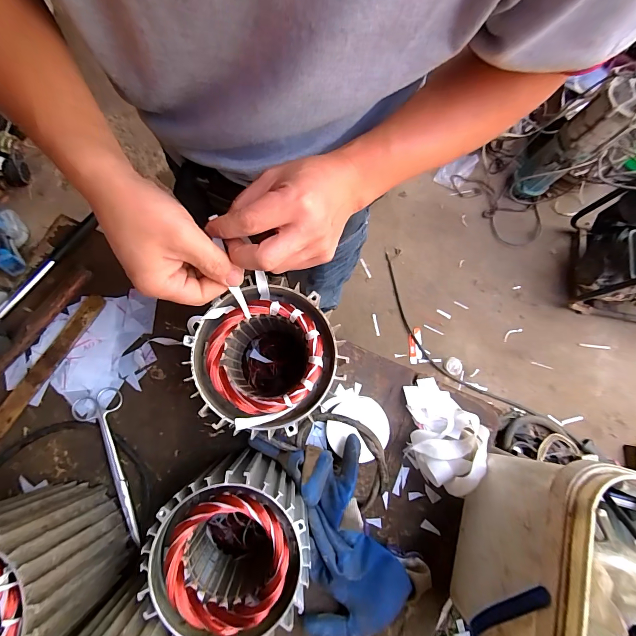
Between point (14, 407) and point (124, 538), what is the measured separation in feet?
0.706

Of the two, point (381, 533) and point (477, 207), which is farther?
point (477, 207)

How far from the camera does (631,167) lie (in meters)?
1.174

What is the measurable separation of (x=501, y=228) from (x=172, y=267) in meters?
1.458

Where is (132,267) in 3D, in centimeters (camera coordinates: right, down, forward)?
(-14.0, -3.7, 25.5)

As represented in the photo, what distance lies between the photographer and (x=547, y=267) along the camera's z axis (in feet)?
4.630

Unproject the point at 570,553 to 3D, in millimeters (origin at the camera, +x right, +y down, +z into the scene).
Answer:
(178, 166, 239)

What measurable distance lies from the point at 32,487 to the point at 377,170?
0.532 metres

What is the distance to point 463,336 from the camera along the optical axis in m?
1.326

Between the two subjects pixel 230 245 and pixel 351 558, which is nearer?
pixel 230 245

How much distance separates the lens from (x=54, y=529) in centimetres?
31.4

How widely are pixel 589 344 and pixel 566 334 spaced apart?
102mm

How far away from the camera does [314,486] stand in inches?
14.23

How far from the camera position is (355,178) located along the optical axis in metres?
0.288

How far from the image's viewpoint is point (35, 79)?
0.234m

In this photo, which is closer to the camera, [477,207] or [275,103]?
[275,103]

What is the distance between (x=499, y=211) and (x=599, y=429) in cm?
90.3

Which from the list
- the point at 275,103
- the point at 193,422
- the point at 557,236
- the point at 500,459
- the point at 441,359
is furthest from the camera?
the point at 557,236

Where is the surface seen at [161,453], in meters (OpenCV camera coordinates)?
(-0.198, 0.172, 0.425)

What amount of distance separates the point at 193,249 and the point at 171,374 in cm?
25.2

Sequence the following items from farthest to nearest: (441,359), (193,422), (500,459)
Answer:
(441,359) > (193,422) > (500,459)

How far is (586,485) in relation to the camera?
25.4cm

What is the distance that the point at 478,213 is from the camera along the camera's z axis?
140.3 centimetres
